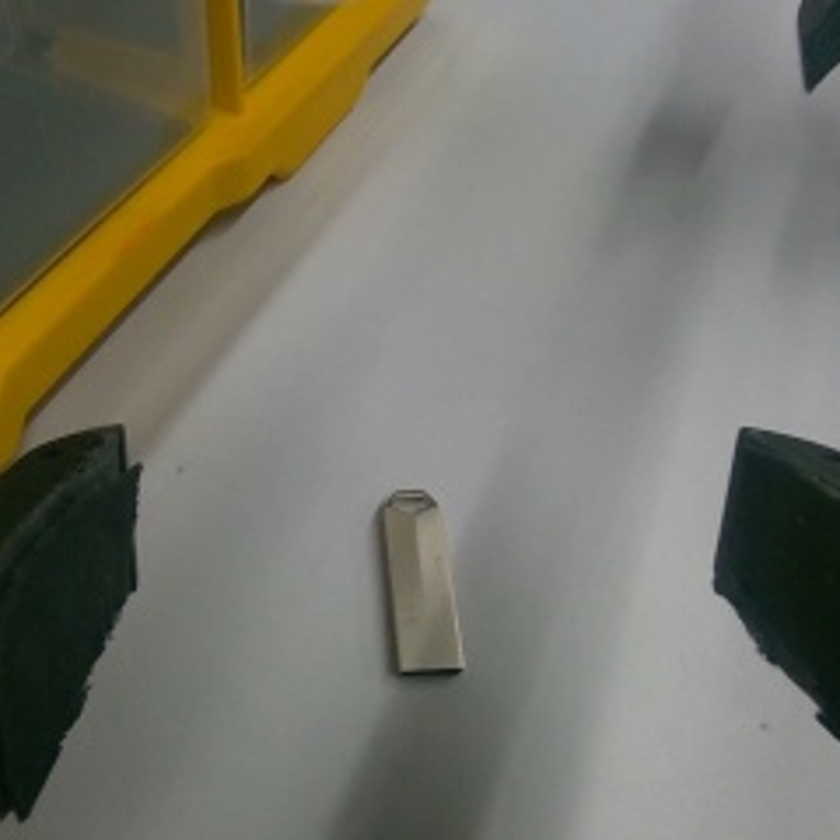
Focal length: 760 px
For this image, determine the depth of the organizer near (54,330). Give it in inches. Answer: Close to 6 in.
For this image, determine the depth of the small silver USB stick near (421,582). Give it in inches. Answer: Close to 6 in.
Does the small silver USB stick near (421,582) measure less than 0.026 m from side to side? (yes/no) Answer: Yes.
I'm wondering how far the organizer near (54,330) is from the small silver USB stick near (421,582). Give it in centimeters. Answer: approx 9 cm
